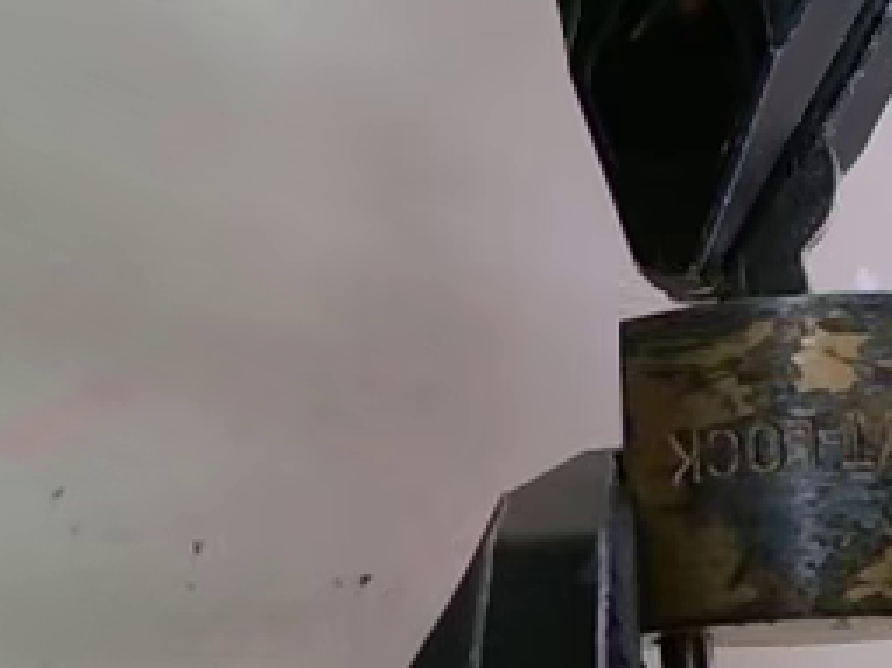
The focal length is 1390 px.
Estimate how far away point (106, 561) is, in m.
0.16
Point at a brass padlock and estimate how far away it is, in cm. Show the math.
Pixel: (795, 421)
Edge pixels: (789, 299), (802, 617)
Apparent span = sqrt((802 - 789)**2 + (617 - 299)**2) = 318 px
Actual span ~ 2.2 cm
Depth = focal length * actual span / apparent span = 1390 * 2.2 / 318 = 9.6 cm
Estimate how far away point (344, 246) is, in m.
0.19
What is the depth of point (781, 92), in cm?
10.6
